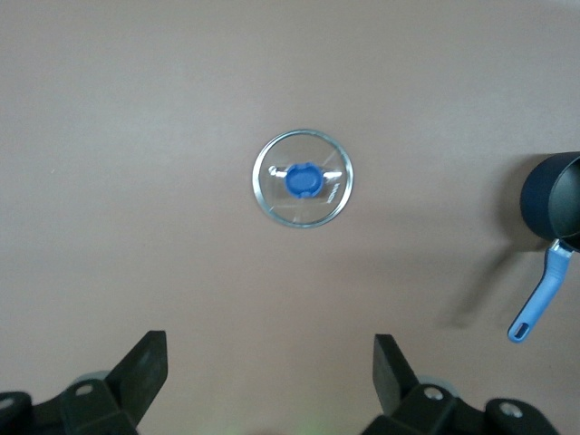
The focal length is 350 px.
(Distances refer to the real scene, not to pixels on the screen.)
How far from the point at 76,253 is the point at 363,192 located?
1.765 feet

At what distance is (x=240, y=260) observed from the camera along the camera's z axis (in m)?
0.646

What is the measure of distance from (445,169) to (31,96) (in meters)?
0.732

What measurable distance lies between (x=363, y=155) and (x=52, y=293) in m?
0.632

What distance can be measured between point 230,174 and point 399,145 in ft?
0.983

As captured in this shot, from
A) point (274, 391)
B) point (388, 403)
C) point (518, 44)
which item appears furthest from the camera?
point (274, 391)

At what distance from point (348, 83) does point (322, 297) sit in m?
0.383

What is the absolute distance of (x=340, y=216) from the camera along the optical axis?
0.632 m

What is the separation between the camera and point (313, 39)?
58.6cm

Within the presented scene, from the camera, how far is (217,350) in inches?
26.50

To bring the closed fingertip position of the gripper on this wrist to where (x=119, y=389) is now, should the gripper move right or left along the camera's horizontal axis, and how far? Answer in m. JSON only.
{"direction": "left", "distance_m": 0.047}

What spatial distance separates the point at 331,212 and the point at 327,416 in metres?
0.409

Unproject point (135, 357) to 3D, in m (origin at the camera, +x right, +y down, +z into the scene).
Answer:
(-0.056, 0.049, 0.125)

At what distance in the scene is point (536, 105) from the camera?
599 mm

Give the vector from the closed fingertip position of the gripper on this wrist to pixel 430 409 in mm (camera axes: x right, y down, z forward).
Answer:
(49, -9, -66)

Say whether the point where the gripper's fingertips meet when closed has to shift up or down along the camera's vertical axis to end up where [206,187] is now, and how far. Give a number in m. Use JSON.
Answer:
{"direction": "up", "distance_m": 0.123}

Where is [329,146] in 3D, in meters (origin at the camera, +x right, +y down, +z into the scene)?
(0.064, -0.131, 0.612)

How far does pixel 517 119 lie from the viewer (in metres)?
0.603

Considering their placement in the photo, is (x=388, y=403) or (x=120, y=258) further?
(x=120, y=258)

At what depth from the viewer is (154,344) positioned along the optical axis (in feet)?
0.467

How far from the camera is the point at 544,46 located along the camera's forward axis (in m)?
0.584

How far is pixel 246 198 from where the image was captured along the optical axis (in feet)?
2.060

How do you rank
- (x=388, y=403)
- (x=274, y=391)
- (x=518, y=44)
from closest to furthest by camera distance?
(x=388, y=403) → (x=518, y=44) → (x=274, y=391)

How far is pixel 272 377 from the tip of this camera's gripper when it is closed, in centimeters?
57.1

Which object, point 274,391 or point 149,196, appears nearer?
point 149,196

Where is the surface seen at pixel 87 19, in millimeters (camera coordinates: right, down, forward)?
(-344, -339, 584)
